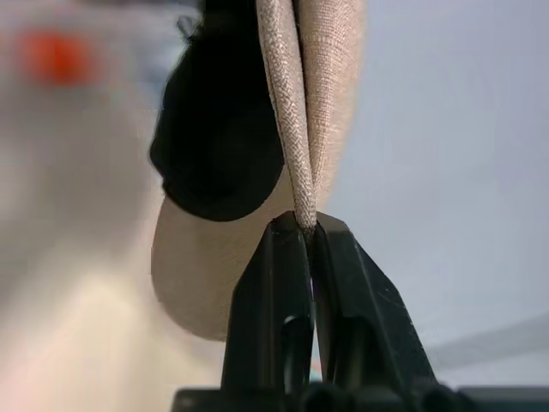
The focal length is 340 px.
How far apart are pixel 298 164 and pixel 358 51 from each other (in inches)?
1.99

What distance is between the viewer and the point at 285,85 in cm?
8.1

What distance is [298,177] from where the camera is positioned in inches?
3.29

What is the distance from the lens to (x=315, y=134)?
0.093 metres

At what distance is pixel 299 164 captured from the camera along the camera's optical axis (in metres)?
0.083

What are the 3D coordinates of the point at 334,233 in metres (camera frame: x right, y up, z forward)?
(0.014, -0.006, 0.078)

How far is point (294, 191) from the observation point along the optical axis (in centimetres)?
8.5

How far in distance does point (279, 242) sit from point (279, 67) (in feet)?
0.137

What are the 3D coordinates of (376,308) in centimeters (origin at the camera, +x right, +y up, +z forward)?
(1.9, -1.9, 6.3)

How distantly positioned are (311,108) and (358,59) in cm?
3.0

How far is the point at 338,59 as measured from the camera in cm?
9.7

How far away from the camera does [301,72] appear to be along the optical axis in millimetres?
91

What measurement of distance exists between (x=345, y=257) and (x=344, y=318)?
0.014 metres

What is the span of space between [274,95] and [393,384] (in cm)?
6.6

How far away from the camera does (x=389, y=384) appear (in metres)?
0.058

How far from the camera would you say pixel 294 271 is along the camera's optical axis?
0.228 ft

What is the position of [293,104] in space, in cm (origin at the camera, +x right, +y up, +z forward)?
(0.5, 2.5, 8.2)
